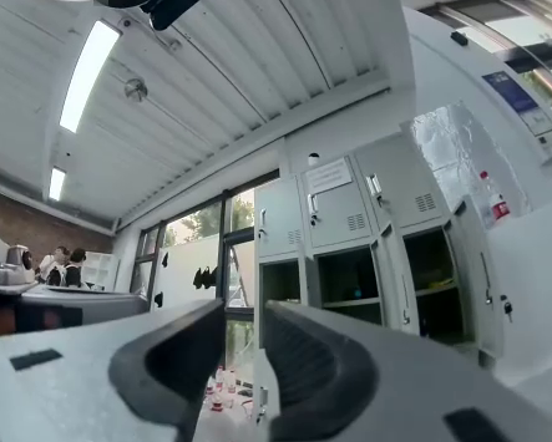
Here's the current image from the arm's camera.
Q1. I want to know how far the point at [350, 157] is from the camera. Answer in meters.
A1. ~0.90 m

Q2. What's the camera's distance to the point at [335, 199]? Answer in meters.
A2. ~0.88 m

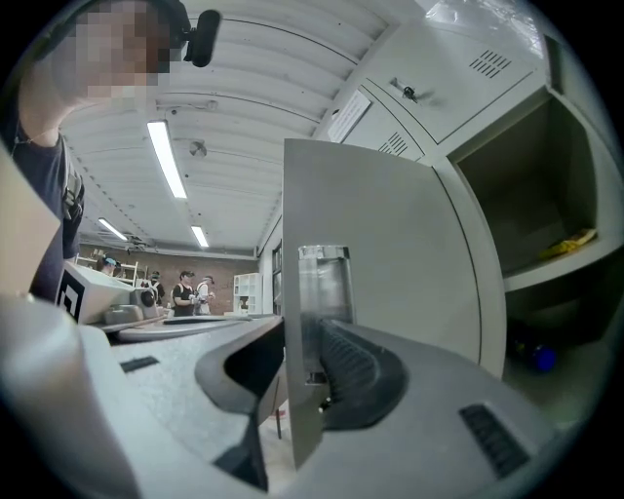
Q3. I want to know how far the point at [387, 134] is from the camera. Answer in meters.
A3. ~0.27 m

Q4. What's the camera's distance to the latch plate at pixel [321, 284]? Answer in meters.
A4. ~0.12 m

